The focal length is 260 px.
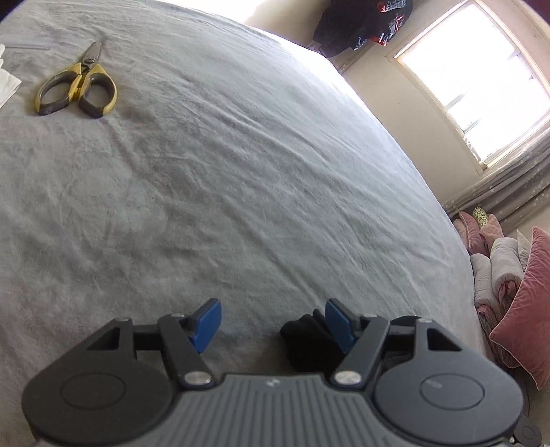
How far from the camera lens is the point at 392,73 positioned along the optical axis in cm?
181.6

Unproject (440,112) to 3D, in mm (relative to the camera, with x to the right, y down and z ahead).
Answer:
(1532, -1192, 1760)

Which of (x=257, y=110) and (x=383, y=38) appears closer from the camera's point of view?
(x=257, y=110)

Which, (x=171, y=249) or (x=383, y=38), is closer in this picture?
(x=171, y=249)

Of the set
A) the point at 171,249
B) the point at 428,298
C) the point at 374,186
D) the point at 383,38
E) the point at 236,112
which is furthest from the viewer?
the point at 383,38

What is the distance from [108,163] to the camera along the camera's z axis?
17.8cm

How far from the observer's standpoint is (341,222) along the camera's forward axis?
1.180 ft

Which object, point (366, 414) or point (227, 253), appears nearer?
point (366, 414)

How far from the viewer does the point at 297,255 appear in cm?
26.1

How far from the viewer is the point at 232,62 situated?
0.432 metres

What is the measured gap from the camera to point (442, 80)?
1.670 m

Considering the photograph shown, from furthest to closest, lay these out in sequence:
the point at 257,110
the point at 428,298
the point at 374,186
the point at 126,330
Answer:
the point at 374,186 → the point at 428,298 → the point at 257,110 → the point at 126,330

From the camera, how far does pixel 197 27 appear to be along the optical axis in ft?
1.422

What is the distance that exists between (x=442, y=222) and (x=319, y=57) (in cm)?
109.5

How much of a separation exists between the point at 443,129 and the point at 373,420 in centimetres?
259.1

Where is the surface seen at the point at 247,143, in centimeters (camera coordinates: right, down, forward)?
(-3.2, -12.6, 30.9)

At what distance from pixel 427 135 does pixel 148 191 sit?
8.195 feet

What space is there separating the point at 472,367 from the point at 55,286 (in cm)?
19.9

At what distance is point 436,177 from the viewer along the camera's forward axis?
202.3 cm

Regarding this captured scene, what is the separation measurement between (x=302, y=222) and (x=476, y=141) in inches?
103.98

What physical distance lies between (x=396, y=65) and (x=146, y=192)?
2571 millimetres

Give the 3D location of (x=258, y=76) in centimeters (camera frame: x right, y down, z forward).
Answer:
(-3.2, -35.5, 46.7)

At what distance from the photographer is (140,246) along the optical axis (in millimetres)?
165
